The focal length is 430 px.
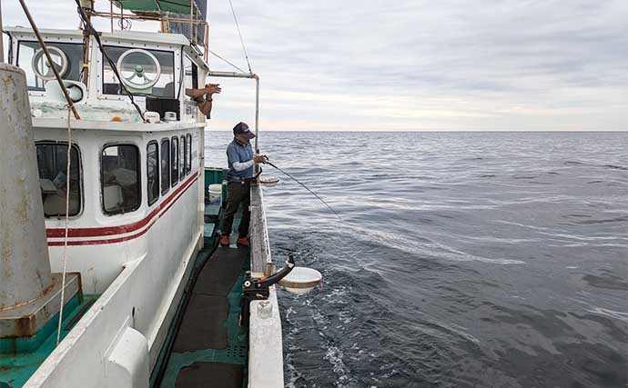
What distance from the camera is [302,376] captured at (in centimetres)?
710

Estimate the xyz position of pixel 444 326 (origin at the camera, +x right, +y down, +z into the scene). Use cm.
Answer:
(277, 281, 906)

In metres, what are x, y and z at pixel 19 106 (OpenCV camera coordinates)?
(-1.85, -0.55, 2.69)

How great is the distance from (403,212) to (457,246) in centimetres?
578

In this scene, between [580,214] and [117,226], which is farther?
[580,214]

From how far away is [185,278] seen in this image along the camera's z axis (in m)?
6.47

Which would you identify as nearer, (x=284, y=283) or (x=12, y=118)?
(x=12, y=118)

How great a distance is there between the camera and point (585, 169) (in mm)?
41188

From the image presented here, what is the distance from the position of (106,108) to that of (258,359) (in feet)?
8.13

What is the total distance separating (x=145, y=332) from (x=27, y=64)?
3.98 meters

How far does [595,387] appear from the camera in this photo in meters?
7.26

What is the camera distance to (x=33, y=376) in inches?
87.1

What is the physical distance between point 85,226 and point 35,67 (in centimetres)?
318

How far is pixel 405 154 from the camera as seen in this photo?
67.3m

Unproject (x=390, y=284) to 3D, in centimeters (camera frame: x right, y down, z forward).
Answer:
(201, 238, 1120)

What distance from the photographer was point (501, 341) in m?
8.62

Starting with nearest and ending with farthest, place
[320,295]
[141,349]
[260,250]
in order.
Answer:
1. [141,349]
2. [260,250]
3. [320,295]

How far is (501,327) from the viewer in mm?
9125

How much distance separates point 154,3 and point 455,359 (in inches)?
336

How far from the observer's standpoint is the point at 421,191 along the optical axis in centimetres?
2709

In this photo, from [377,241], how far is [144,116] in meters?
12.0

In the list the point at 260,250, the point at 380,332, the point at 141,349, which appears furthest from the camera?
the point at 380,332

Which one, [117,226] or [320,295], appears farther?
[320,295]
